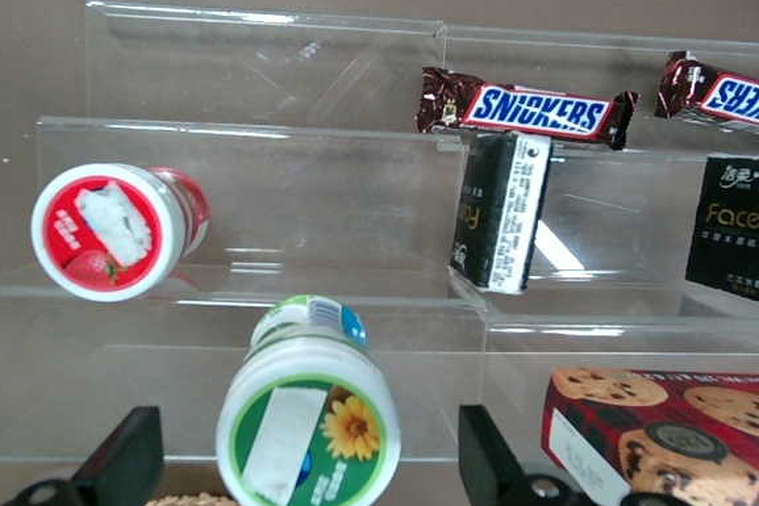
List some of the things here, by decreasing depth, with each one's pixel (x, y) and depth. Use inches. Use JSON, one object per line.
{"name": "Snickers chocolate bar", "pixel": [689, 88], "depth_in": 13.1}
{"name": "Snickers chocolate bar", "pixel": [450, 101], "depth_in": 12.9}
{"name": "white red-lidded jar", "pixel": [101, 231], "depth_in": 7.6}

